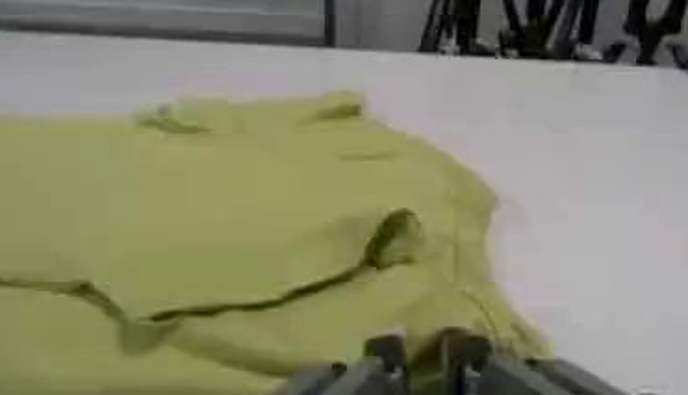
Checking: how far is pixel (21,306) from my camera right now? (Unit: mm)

300 millimetres

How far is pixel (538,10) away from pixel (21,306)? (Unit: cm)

116.3 centimetres

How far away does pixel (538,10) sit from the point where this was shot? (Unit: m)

1.230 metres

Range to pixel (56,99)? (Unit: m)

0.567 metres

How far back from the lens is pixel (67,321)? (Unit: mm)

290 millimetres

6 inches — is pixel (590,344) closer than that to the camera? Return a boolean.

False

